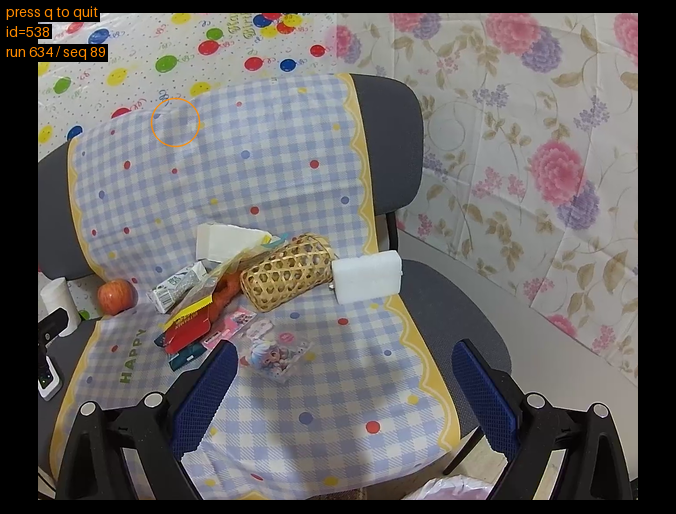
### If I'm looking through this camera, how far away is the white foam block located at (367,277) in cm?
Approximately 39.6 cm.

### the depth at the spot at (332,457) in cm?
Approximately 21.8 cm.

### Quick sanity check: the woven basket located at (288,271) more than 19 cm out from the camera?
Yep.

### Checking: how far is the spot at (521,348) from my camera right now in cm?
Approximately 49.1 cm.

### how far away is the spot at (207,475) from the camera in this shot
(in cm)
Approximately 19.7 cm.

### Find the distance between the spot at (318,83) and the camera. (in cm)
Approximately 41.2 cm.

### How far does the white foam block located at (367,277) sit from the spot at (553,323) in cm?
Approximately 40.9 cm.

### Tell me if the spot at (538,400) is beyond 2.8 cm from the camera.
Yep.

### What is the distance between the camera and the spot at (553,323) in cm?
Approximately 40.9 cm.

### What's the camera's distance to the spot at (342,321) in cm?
Approximately 38.6 cm.

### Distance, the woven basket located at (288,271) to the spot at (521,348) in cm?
Approximately 53.9 cm.

